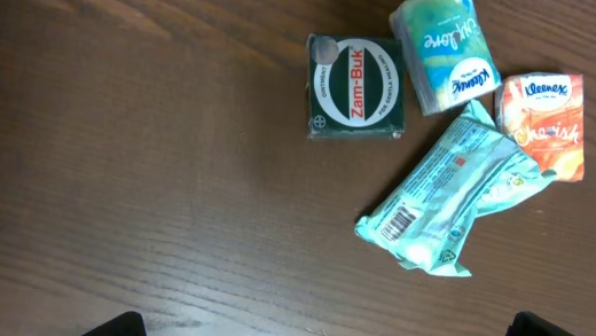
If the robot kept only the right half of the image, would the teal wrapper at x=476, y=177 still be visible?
yes

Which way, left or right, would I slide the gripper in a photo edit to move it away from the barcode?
left

